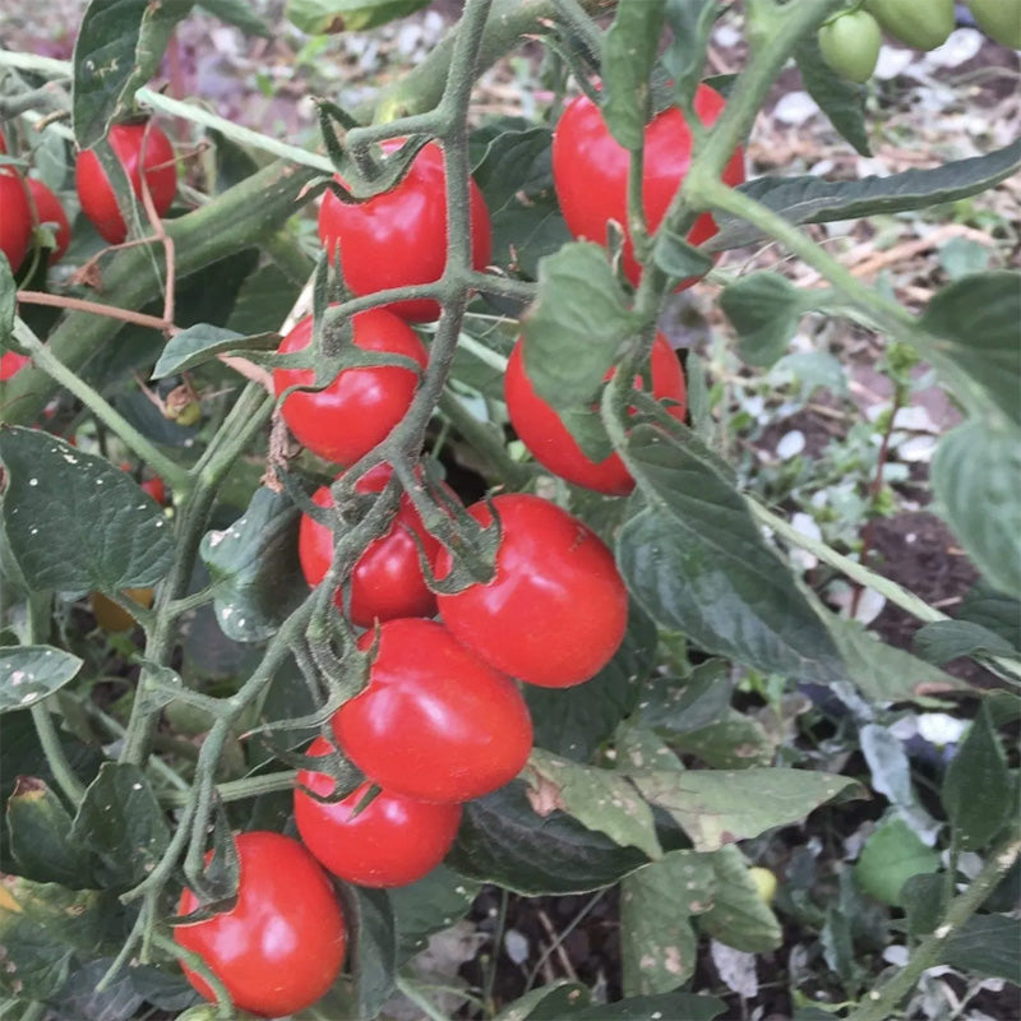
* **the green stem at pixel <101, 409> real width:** 0.4 centimetres.
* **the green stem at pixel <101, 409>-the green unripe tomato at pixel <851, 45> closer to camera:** The green unripe tomato.
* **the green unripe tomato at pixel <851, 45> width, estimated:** 1.3 centimetres.
